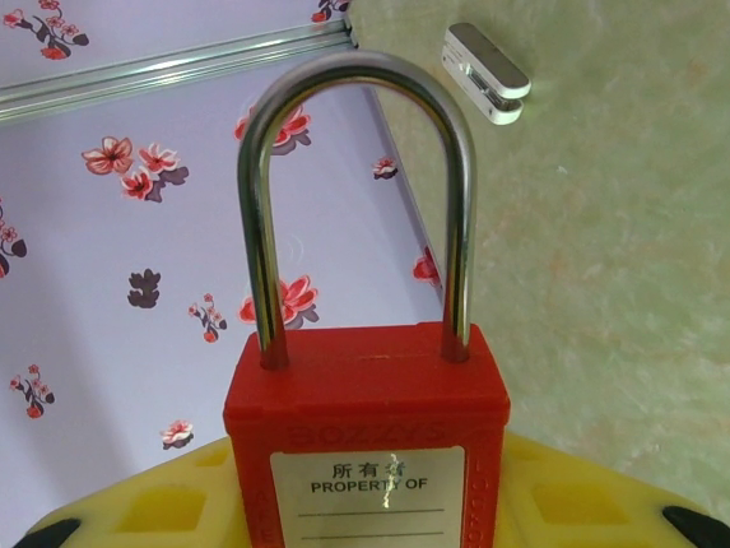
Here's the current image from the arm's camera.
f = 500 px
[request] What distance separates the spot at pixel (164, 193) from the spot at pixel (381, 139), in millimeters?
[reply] About 349 mm.
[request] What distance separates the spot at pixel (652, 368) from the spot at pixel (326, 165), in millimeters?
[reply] About 549 mm.
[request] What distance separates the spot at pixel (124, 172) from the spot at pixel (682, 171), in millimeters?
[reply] About 687 mm.
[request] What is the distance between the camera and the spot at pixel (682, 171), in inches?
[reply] About 12.2 in.
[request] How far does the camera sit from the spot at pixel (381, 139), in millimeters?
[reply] About 812 mm.
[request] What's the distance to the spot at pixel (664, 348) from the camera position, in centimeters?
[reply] About 37.0 cm.
